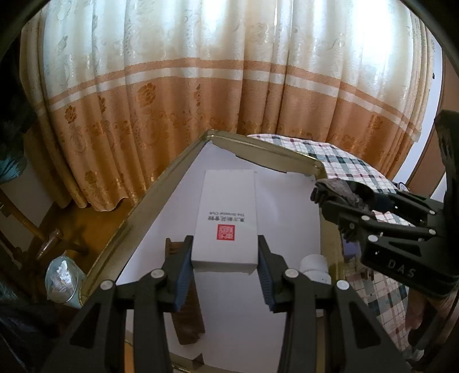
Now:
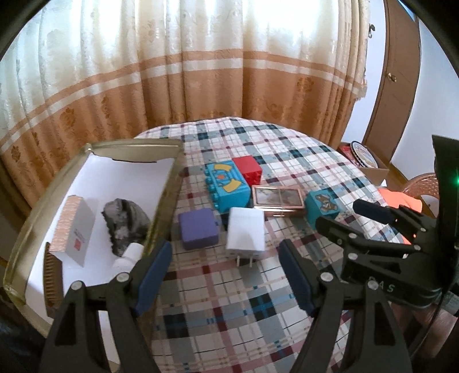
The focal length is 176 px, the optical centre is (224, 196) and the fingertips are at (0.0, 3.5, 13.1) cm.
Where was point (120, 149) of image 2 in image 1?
[245, 147]
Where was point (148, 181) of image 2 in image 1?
[283, 193]
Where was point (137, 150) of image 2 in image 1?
[266, 154]
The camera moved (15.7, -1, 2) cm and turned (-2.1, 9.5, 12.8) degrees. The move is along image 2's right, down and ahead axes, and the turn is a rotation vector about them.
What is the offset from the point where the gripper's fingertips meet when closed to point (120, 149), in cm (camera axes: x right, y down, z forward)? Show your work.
In image 1: (245, 147)
Lens distortion: too large to triangulate
Estimated depth ≈ 25.8 cm
Right of the camera ≈ -18.0 cm
Down from the camera ≈ -8.0 cm
From the fingertips = (right, down, depth) − fingertips = (-18.0, -8.0, 25.8) − (0.0, 3.5, 13.1) = (-18.0, -11.5, 12.7) cm
If I closed now, would that point be between the fingertips? no
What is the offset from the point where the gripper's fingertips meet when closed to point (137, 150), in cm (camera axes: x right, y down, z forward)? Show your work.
In image 1: (266, 154)
Lens distortion: too large to triangulate
Estimated depth ≈ 25.9 cm
Right of the camera ≈ -14.3 cm
Down from the camera ≈ -7.5 cm
From the fingertips = (right, down, depth) − fingertips = (-14.3, -7.5, 25.9) − (0.0, 3.5, 13.1) = (-14.3, -11.0, 12.8) cm
If I closed now, would that point be between the fingertips? no
